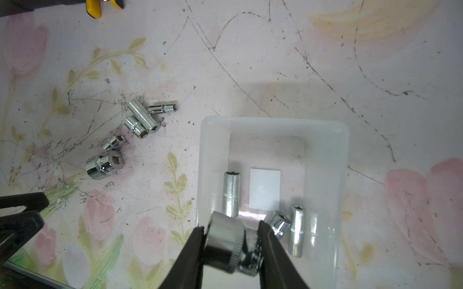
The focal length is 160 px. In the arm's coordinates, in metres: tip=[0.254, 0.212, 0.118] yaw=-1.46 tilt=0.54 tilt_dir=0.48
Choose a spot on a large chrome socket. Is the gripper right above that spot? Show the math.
Large chrome socket: at (231, 244)
Spot straight below the gripper: (230, 233)
Offset right in the picture ~ 0.004 m
Offset up in the picture ~ 0.003 m
Picture right, in the arm's axes = (cos(yaw), sin(yaw)) = (cos(-1.46), sin(-1.46)) = (0.111, -0.994)
Picture up, in the arm's axes = (-sin(yaw), cos(yaw)) = (0.994, 0.111)
Move = offset right * picture right + offset up * picture up = 0.004 * (0.111, -0.994) + 0.003 * (0.994, 0.111) = (0.003, -0.004) m
Target = tip + move = (0.254, 0.212) + (0.003, -0.004) = (0.257, 0.208) m
Length of the move = sqrt(0.003**2 + (-0.004)**2) = 0.005 m
Lined up (within 0.02 m)? 0.005 < 0.02, so yes
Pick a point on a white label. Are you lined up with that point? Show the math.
White label: at (264, 188)
Spot straight below the gripper: (230, 233)
Offset right in the picture ~ 0.020 m
Offset up in the picture ~ 0.001 m
Picture right, in the arm's axes = (cos(yaw), sin(yaw)) = (cos(-1.46), sin(-1.46)) = (0.111, -0.994)
Picture up, in the arm's axes = (-sin(yaw), cos(yaw)) = (0.994, 0.111)
Move = offset right * picture right + offset up * picture up = 0.020 * (0.111, -0.994) + 0.001 * (0.994, 0.111) = (0.003, -0.020) m
Target = tip + move = (0.254, 0.212) + (0.003, -0.020) = (0.257, 0.192) m
Length of the move = sqrt(0.003**2 + (-0.020)**2) = 0.02022 m
Lined up (within 0.02 m)? 0.02022 >= 0.02, so no
